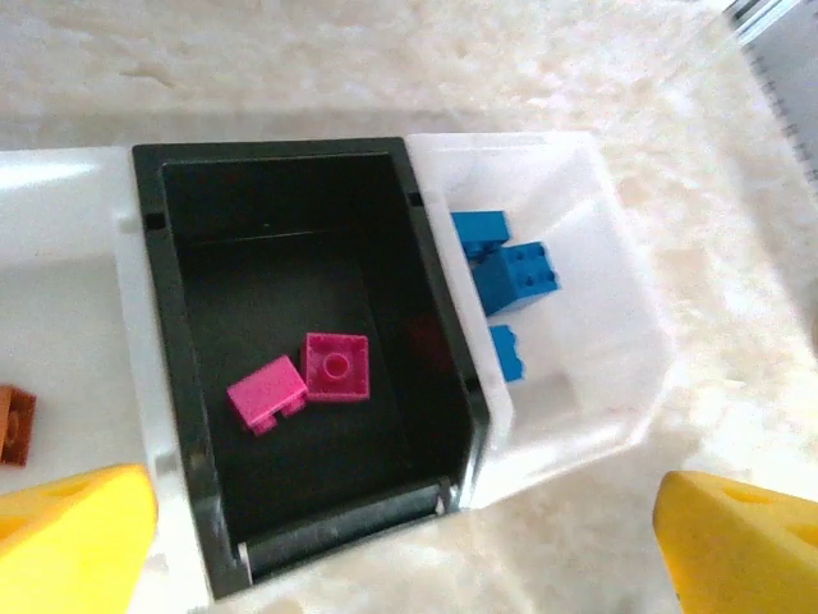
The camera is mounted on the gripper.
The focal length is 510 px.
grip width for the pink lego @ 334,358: 0.03 m
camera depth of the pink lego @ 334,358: 0.26 m
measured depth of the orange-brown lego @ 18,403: 0.21 m
